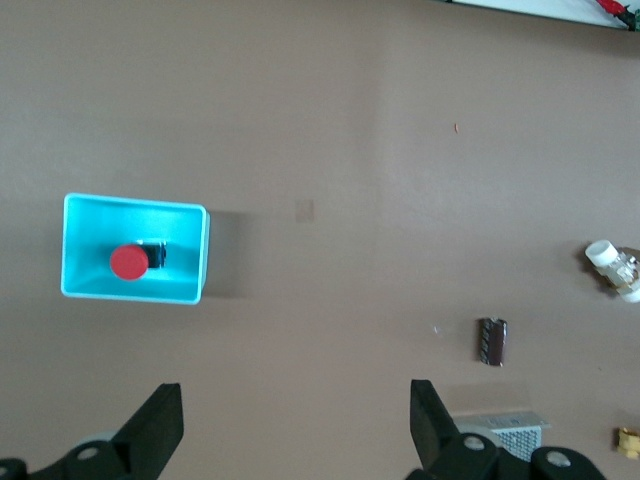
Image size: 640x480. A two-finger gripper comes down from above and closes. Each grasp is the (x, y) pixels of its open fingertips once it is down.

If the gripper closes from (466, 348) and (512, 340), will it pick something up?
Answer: Yes

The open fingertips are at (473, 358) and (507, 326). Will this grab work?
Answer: Yes

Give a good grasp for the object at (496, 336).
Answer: [[487, 369], [493, 310]]

